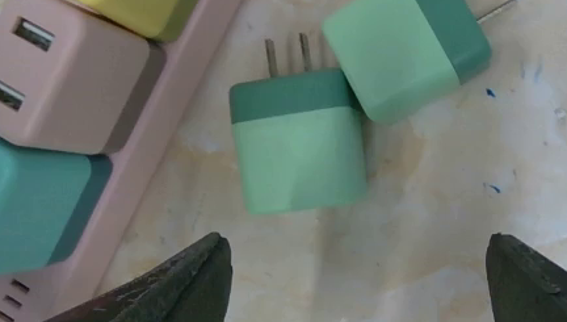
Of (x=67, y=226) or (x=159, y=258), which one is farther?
(x=159, y=258)

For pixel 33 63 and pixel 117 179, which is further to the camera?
pixel 117 179

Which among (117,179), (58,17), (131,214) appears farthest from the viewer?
(131,214)

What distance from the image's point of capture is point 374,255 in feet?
0.677

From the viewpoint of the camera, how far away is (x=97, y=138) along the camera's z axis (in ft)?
0.620

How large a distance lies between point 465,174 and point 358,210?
0.135ft

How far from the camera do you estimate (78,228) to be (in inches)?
8.02

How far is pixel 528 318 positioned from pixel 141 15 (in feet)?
0.448

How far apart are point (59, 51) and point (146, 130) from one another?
52mm

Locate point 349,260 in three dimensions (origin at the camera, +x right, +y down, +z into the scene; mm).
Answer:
(25, 37, 209)

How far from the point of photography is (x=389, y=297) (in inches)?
8.03

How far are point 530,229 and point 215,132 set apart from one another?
12.4cm

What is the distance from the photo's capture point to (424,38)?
0.578 feet

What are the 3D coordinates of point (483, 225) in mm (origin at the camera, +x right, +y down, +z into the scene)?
(71, 23, 194)

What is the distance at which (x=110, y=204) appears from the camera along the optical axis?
21.3cm

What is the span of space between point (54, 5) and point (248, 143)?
68 mm

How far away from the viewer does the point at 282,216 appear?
0.218m

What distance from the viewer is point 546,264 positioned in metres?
0.111

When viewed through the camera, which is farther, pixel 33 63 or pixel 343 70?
pixel 343 70

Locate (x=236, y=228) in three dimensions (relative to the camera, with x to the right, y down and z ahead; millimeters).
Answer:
(-17, 26, 223)

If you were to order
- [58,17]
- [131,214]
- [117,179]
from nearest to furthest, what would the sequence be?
[58,17], [117,179], [131,214]

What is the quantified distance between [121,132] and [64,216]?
32 millimetres

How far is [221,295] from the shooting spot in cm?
14.4
